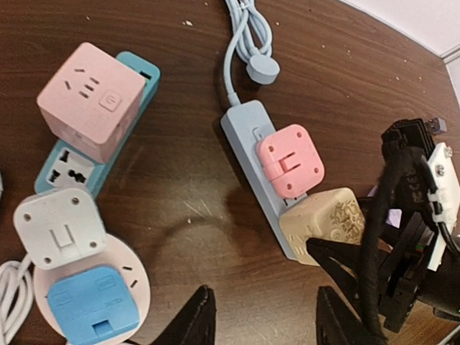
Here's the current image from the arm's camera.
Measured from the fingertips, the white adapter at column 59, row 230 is 15.7 centimeters away.
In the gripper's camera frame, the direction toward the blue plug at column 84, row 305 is down.
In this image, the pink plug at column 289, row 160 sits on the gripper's right.
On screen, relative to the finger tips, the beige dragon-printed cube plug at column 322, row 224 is higher.
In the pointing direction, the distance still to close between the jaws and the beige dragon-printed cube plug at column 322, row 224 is 11.1 centimeters.
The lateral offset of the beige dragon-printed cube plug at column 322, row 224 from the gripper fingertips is 4.6 centimeters to the right.
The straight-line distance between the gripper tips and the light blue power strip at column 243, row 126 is 20.3 centimeters.
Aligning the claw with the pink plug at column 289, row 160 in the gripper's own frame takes 2.3 centimeters to the right and 3.0 centimeters down.
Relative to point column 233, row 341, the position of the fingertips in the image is higher.
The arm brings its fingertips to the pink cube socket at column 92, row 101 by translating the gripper 11.4 centimeters to the left, 5.4 centimeters up and 9.3 centimeters forward.
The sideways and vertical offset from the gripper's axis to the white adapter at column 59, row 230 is 14.5 centimeters to the left and 2.6 centimeters down.
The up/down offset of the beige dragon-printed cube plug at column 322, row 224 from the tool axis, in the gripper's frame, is 5.3 centimeters down.
